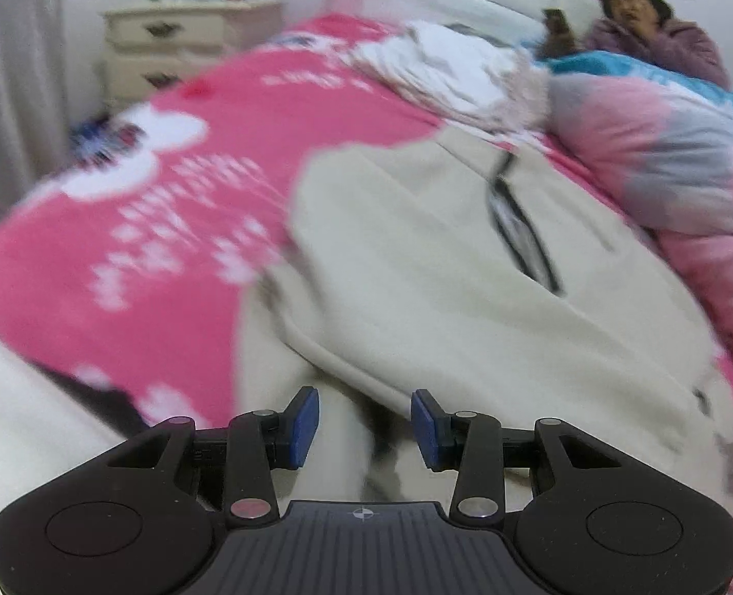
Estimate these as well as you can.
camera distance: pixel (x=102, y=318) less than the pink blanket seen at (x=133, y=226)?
Yes.

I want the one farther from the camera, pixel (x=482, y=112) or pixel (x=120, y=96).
Pixel (x=120, y=96).

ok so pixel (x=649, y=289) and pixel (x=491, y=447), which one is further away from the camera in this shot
Pixel (x=649, y=289).

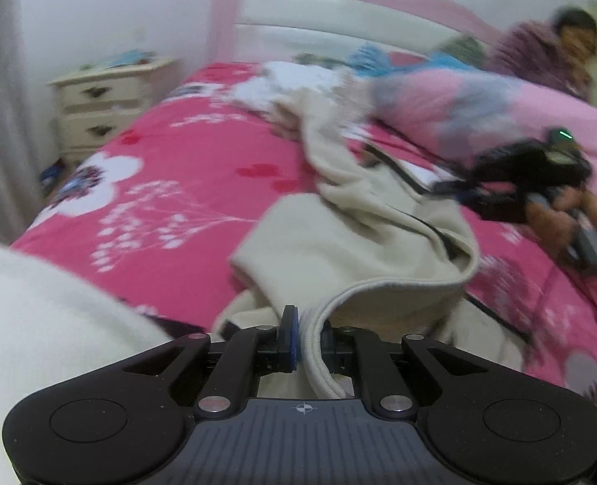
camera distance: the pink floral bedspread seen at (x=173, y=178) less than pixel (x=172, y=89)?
Yes.

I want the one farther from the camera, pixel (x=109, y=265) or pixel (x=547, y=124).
Pixel (x=547, y=124).

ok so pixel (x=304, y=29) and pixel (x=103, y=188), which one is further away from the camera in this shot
Pixel (x=304, y=29).

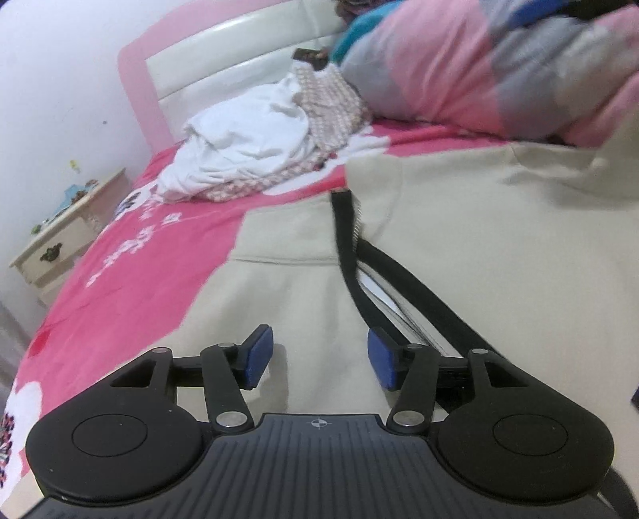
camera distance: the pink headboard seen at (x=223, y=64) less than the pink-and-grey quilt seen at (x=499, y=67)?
No.

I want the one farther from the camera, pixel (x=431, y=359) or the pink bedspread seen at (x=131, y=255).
The pink bedspread seen at (x=131, y=255).

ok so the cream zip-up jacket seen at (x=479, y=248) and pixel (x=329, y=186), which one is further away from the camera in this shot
Pixel (x=329, y=186).

